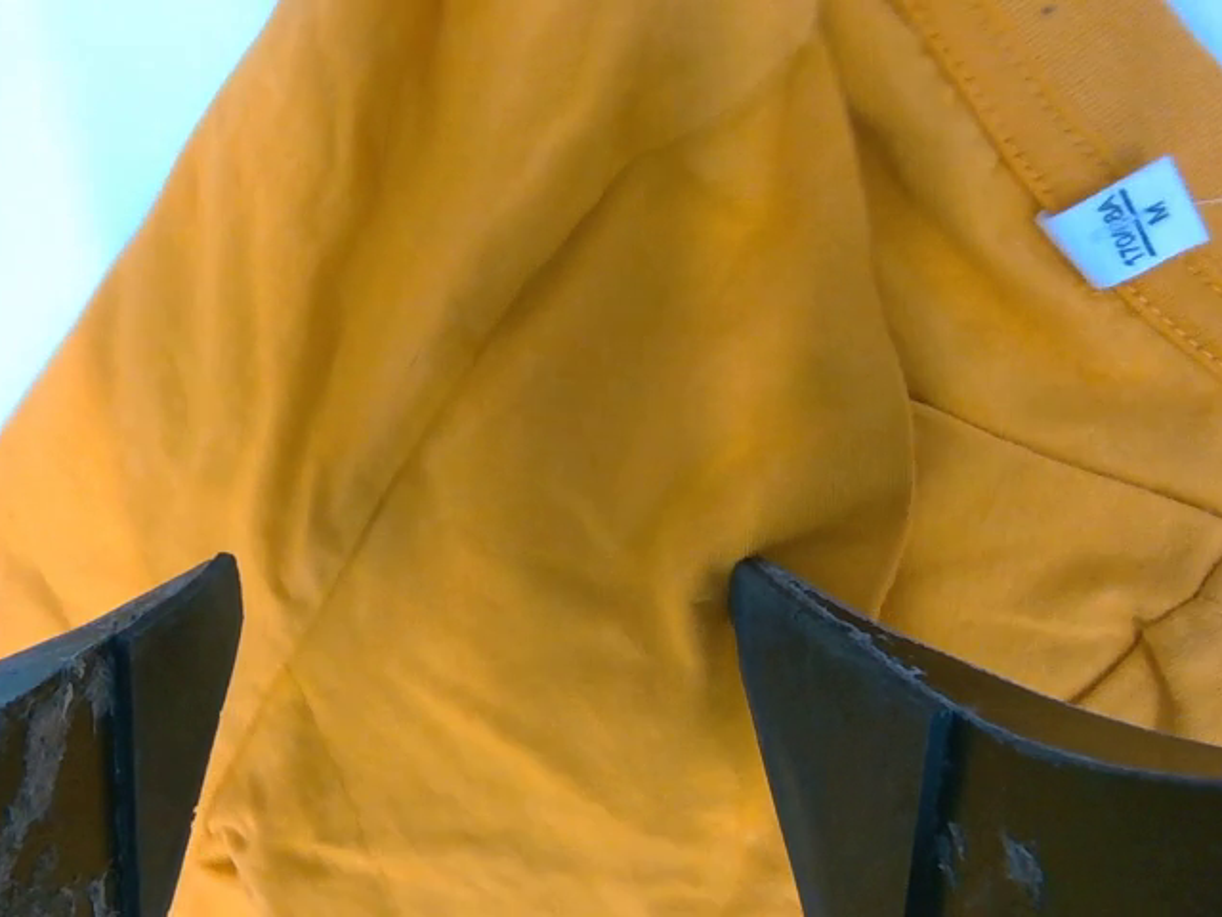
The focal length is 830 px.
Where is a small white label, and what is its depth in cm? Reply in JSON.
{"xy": [1119, 220], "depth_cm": 11.8}
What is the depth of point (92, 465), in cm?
17.9
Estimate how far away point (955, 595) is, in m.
0.138
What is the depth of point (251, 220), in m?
0.149
